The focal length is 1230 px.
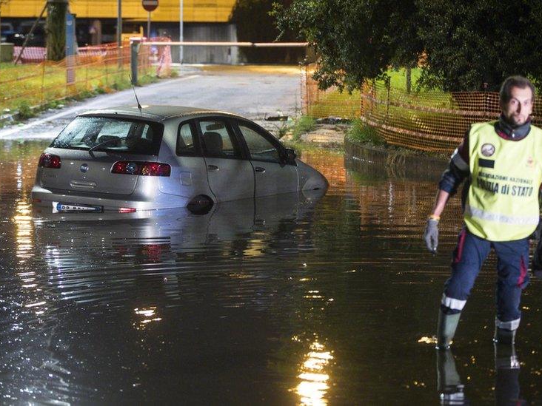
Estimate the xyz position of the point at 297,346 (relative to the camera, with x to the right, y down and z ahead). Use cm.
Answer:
(16, 85, 730)

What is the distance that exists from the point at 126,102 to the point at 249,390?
25972mm

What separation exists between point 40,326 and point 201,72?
4060cm

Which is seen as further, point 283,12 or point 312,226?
point 283,12

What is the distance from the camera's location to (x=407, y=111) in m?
22.2

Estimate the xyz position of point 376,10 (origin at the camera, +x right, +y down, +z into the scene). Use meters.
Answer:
(1.80, -3.28, 20.95)

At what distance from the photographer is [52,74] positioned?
3425cm

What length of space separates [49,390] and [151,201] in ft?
22.7

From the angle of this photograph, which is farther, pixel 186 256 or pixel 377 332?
pixel 186 256

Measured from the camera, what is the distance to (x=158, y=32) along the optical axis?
75.3m

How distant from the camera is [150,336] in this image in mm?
7574

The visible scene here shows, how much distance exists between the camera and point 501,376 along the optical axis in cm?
661

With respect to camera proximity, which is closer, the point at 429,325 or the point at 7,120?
the point at 429,325

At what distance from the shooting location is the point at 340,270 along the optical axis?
394 inches

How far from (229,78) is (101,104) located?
39.6ft

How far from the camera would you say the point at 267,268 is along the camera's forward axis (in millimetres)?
10087

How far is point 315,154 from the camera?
73.0 ft

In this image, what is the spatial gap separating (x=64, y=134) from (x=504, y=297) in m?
7.53

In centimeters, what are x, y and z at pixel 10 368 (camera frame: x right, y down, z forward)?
(-143, 91, 679)

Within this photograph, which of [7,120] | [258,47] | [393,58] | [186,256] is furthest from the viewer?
[258,47]

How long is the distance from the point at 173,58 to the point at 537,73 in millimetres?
49190

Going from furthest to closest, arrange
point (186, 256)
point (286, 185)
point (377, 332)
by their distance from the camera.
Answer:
point (286, 185)
point (186, 256)
point (377, 332)

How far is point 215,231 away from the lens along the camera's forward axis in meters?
12.3
